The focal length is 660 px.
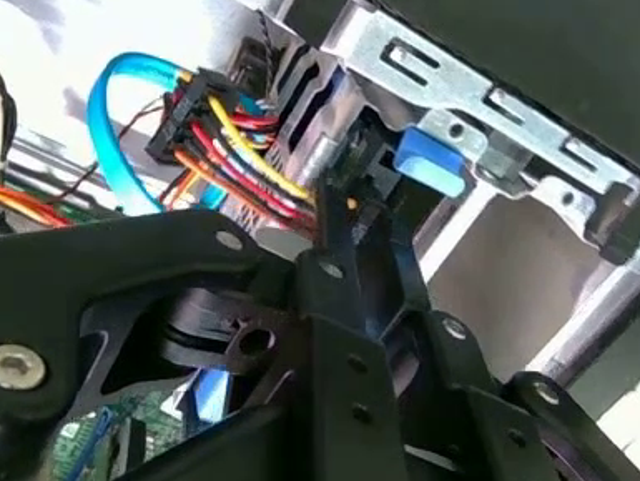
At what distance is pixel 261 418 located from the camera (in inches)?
3.29

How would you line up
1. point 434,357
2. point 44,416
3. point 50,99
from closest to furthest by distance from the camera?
point 44,416 → point 434,357 → point 50,99

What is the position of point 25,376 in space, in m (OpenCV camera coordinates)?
(-0.031, 0.014, 0.068)

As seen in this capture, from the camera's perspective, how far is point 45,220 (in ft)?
0.747

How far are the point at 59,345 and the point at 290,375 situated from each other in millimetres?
34

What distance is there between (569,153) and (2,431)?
0.127m

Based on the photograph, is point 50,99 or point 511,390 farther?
point 50,99

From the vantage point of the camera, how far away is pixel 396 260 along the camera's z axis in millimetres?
141

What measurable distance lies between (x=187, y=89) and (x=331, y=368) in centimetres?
8.8

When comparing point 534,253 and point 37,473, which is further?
point 534,253

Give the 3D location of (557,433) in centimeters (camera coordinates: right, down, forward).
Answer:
(4.0, 3.2, 10.8)

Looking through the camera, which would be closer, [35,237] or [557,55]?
[35,237]

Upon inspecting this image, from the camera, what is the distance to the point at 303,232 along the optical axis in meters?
0.159

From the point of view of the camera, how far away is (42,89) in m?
0.292

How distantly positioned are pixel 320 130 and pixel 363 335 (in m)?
0.081

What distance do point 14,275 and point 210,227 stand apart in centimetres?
3.8

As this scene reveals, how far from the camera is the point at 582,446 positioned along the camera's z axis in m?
0.106

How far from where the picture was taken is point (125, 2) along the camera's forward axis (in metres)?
0.278

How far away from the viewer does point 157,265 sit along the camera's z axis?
0.095m

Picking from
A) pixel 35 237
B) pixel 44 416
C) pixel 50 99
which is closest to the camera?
pixel 44 416

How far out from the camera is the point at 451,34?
0.128 metres

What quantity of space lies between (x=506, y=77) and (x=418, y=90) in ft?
0.057

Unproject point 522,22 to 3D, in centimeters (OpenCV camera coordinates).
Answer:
(3.8, -4.1, 12.8)
